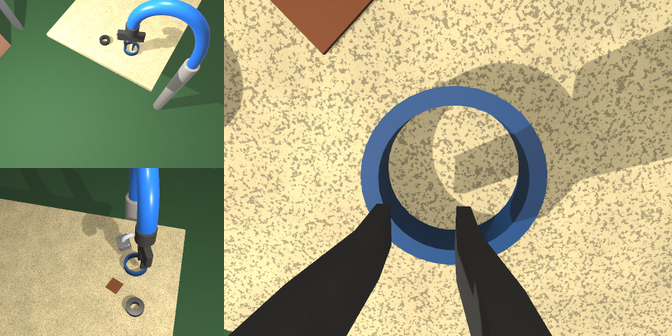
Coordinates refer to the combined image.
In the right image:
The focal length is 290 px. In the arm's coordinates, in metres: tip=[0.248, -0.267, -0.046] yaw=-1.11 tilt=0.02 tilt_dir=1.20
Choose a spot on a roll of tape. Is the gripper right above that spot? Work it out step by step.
Roll of tape: pixel (492, 229)
Going straight down, the gripper lands at: (429, 200)
Offset right in the picture ~ 0.037 m
Offset up in the picture ~ -0.011 m
Picture right, in the arm's axes = (cos(yaw), sin(yaw)) = (cos(-1.11), sin(-1.11)) = (0.445, -0.896)
Picture up, in the arm's axes = (-sin(yaw), cos(yaw)) = (0.896, 0.445)
Move = offset right * picture right + offset up * picture up = 0.037 * (0.445, -0.896) + (-0.011) * (0.896, 0.445) = (0.007, -0.038) m
Target = tip + move = (0.248, -0.267) + (0.007, -0.038) = (0.255, -0.305) m
Length of the move = sqrt(0.007**2 + (-0.038)**2) = 0.039 m
Lined up (within 0.02 m)? 0.039 >= 0.02, so no
